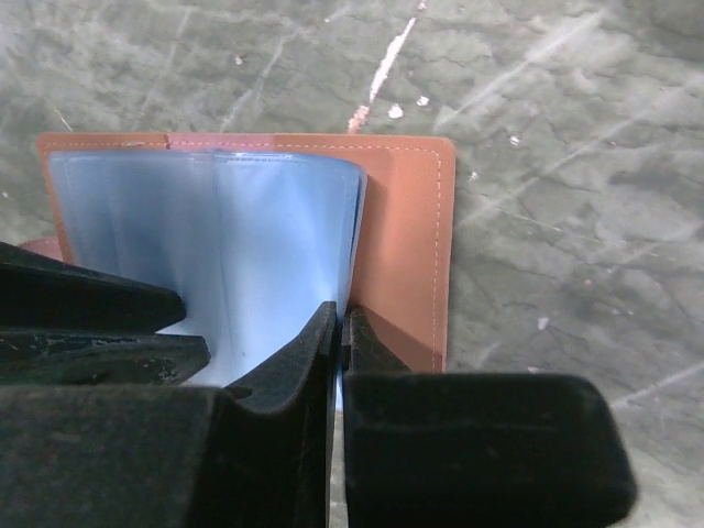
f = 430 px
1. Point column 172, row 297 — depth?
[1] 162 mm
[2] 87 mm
1
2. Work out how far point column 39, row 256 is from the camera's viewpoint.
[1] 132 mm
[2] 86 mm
1
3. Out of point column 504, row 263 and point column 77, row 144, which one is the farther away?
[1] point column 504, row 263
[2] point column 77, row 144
2
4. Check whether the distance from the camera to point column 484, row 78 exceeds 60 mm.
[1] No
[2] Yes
2
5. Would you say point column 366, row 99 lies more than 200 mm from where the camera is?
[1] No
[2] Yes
1
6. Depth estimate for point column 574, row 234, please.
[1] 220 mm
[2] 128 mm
2
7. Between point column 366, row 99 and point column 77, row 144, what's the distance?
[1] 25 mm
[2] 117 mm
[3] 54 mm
2
